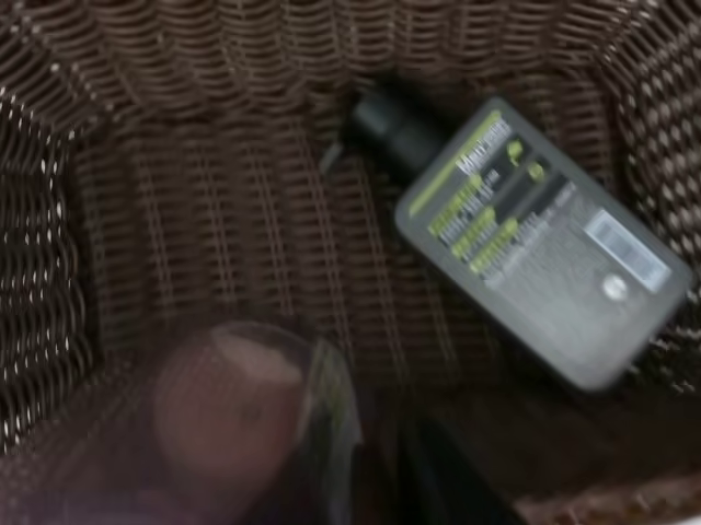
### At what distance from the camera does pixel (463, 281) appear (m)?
approx. 0.231m

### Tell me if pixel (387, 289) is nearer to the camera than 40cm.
yep

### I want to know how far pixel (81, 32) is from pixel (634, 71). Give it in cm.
approx. 20.6cm

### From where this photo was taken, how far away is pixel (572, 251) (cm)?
approx. 23.3cm

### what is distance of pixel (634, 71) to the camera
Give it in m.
approx. 0.266m

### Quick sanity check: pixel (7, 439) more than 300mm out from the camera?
nope

